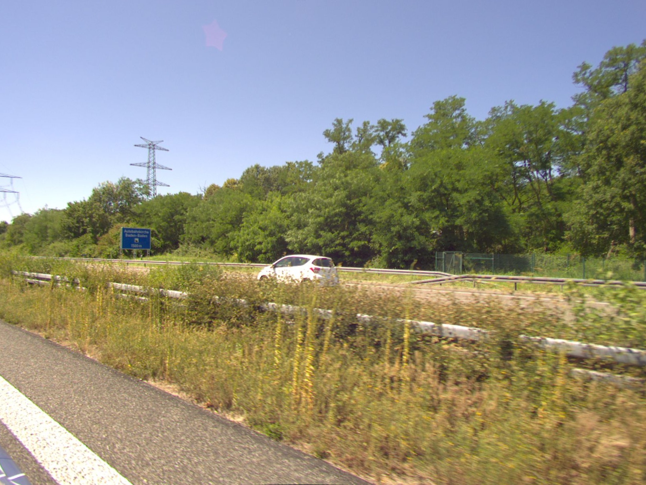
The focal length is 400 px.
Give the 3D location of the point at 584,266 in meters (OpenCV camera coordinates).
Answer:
(22.29, 1.96, 35.55)

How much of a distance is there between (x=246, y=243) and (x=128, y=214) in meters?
33.6

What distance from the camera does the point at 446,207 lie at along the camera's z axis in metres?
35.9

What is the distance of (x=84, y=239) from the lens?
63.7 m

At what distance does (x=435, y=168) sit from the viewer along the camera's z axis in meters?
34.0

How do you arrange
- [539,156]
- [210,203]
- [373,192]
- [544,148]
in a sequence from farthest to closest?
[210,203]
[539,156]
[544,148]
[373,192]

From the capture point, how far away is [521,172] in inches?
1795

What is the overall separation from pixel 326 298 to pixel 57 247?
75129mm

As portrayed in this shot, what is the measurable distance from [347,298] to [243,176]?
66851mm

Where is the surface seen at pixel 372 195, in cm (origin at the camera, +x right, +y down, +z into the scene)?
(477, -446, 3909)

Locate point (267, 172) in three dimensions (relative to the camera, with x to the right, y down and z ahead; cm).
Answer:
(-1041, -1273, 7482)

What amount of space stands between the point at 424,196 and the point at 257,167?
159 ft

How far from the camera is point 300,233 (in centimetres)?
3742

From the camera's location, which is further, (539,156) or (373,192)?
(539,156)

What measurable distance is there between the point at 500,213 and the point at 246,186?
41.0 meters

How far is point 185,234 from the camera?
61.5m

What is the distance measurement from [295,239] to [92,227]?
134 ft

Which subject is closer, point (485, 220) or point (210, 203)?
point (485, 220)

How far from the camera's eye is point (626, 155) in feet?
85.9

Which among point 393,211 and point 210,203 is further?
point 210,203

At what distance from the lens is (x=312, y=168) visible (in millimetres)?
63568

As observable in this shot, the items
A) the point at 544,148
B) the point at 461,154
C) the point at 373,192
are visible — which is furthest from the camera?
the point at 544,148

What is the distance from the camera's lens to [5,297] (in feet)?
32.9
